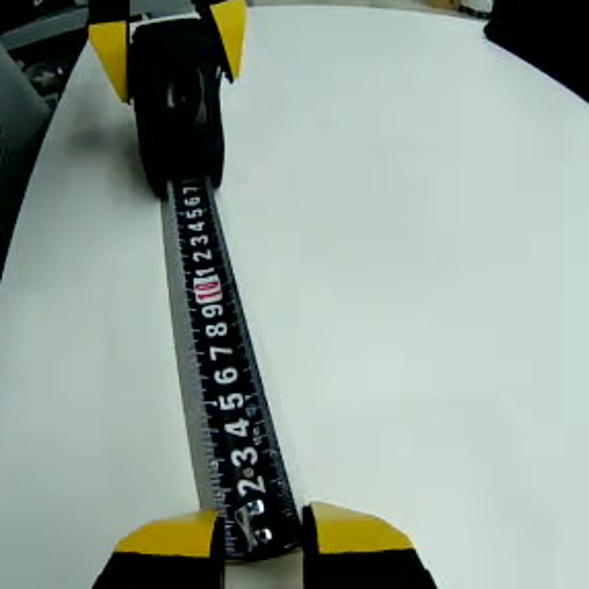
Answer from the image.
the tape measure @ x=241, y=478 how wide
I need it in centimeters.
Looks like 2.7 centimeters.
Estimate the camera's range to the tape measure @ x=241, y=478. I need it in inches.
Approximately 5.1 inches.
